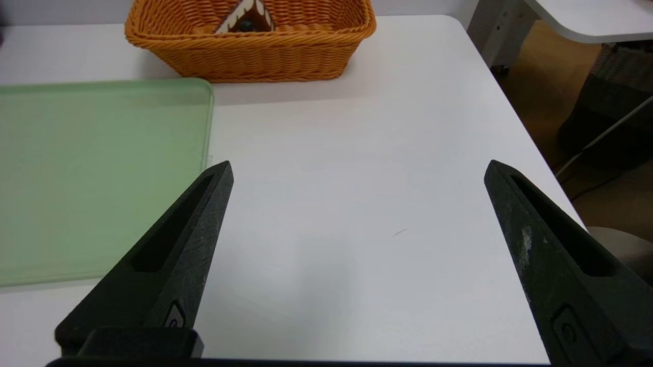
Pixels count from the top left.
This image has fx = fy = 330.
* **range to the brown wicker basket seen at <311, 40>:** 38 cm.
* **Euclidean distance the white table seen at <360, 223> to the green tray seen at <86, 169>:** 31 cm.
